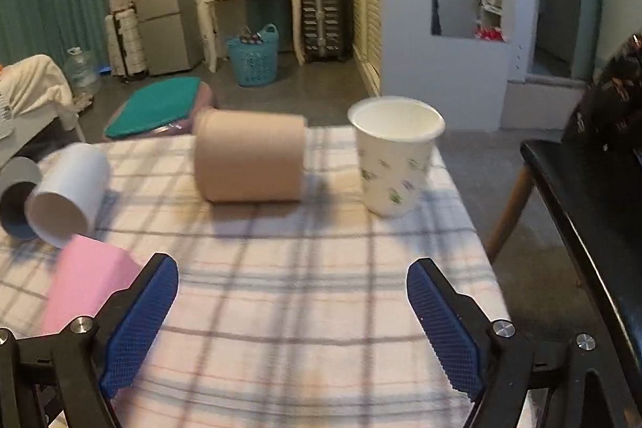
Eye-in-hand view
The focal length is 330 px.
Input: distance the paper cup seen at (395, 158) and the beige cup seen at (249, 155)
No need to be exact.
Output: Going straight from the paper cup seen at (395, 158) to the beige cup seen at (249, 155) covers 0.11 m.
Input: real length of the paper cup seen at (395, 158)? No need to be exact.
Output: In the real world, the longest dimension of the paper cup seen at (395, 158) is about 0.10 m.
